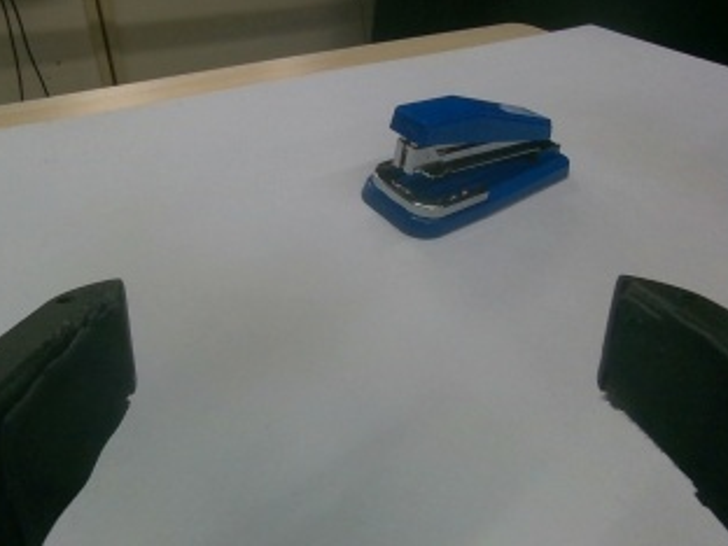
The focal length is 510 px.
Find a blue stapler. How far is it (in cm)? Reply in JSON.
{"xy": [477, 155], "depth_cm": 28.1}
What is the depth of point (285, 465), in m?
0.17
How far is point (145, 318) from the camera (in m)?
0.21
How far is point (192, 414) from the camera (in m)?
0.18
